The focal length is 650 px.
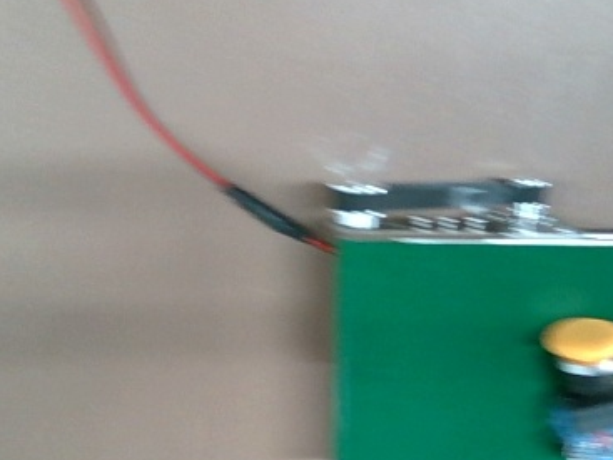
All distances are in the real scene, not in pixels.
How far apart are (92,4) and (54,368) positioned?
22.5 cm

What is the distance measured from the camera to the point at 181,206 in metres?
0.395

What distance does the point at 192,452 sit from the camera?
1.421 feet

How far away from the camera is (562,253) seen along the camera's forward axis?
0.334 meters

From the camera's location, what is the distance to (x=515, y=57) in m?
0.379

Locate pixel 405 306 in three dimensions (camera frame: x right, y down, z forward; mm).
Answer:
(52, 41, 341)

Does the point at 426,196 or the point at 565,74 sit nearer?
the point at 426,196

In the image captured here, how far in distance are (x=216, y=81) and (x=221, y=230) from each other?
0.088 meters

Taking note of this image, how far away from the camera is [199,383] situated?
0.422 metres

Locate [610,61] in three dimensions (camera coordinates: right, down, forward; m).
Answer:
(0.180, -0.100, 0.380)

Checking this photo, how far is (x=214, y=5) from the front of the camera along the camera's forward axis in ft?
1.211

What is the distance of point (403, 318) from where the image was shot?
342 mm

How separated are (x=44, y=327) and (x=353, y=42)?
25.8 centimetres

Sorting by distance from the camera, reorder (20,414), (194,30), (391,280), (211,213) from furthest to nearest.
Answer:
1. (20,414)
2. (211,213)
3. (194,30)
4. (391,280)

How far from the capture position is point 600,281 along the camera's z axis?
0.338 metres

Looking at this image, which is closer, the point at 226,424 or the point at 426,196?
the point at 426,196

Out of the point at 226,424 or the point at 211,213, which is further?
the point at 226,424

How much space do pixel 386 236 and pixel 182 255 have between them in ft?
0.449

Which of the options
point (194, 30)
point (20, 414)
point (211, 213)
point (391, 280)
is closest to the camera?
point (391, 280)

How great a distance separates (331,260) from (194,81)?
13.4cm

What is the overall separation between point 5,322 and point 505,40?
34.9cm

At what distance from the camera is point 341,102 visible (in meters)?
0.383

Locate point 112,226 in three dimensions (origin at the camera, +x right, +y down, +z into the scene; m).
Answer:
(-0.117, -0.002, 0.397)
